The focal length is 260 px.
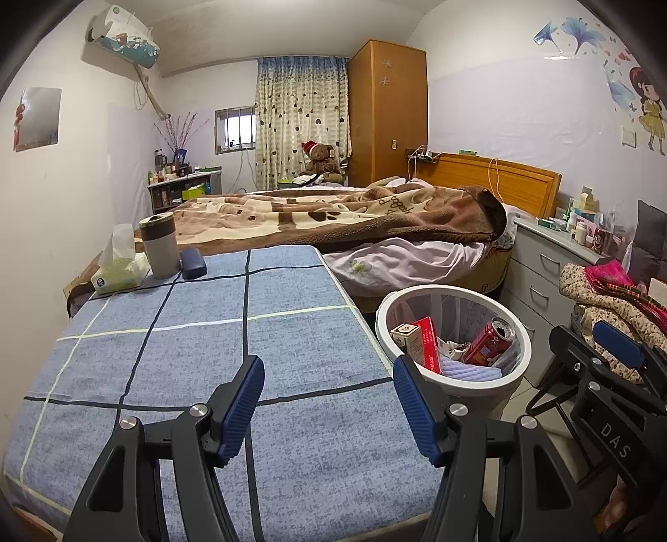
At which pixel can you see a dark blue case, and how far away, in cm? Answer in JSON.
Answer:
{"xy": [193, 262], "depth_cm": 49.2}

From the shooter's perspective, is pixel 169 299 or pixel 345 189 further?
pixel 345 189

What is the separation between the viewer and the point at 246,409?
87 mm

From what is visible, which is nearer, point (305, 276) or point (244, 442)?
point (244, 442)

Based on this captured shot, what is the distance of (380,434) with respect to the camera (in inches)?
7.99

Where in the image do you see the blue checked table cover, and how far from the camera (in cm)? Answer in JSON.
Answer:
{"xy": [200, 358], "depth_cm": 28.3}

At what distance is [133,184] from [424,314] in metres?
2.479

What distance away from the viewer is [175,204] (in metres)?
2.095

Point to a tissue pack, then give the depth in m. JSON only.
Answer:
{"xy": [121, 271], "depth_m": 0.416}

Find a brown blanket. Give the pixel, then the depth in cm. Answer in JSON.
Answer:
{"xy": [333, 217], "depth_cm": 105.0}

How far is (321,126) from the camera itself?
2378mm

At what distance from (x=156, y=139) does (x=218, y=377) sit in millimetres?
2943

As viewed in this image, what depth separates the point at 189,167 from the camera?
219.3cm

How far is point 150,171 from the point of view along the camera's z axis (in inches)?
74.78

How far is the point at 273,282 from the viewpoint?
1.494ft

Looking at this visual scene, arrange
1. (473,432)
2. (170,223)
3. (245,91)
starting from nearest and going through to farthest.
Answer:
1. (473,432)
2. (170,223)
3. (245,91)

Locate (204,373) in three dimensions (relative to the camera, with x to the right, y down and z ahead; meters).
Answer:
(-0.147, 0.095, 0.263)

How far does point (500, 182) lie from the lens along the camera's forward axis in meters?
1.151

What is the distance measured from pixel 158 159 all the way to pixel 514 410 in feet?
11.026

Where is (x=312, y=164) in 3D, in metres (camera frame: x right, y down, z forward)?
(-0.195, -1.378, 2.515)

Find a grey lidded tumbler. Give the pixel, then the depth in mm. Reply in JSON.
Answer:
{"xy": [160, 246], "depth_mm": 450}

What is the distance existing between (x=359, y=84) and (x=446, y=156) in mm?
1164
